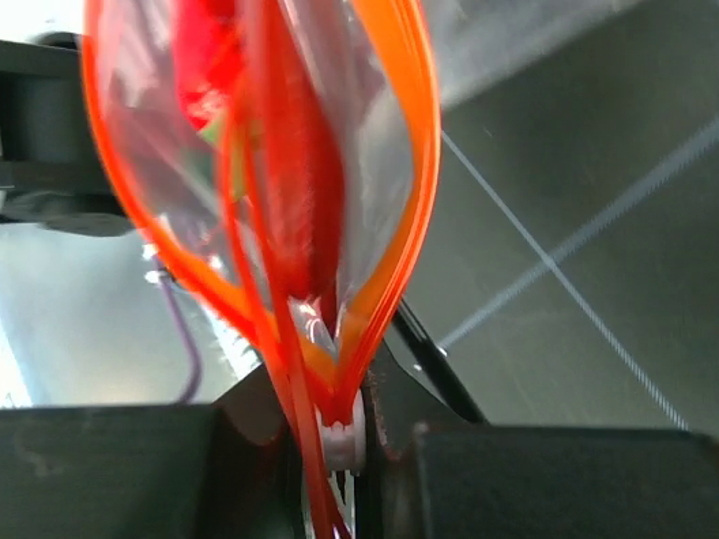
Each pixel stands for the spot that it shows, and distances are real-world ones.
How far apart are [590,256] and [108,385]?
16.75 inches

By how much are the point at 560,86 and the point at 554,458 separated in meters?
0.23

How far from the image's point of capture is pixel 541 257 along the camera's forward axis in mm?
239

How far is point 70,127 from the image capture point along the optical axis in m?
0.23

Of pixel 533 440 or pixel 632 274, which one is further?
pixel 632 274

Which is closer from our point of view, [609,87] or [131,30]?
[131,30]

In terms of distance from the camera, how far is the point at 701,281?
203 mm

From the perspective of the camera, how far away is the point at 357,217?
115 millimetres

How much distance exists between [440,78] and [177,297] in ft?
0.84

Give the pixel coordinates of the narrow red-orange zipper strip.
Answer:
[420, 143]

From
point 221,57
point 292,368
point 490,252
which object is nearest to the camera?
point 292,368

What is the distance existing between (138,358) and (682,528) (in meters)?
0.47

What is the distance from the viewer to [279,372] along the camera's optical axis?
0.313ft

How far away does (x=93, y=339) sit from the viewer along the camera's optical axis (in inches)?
19.24

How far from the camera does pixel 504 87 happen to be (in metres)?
0.24

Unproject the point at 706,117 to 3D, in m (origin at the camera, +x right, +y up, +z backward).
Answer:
(0.128, 0.056, -0.198)

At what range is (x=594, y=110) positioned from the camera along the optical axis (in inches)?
8.69

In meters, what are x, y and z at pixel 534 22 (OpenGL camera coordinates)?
(0.075, 0.106, -0.230)
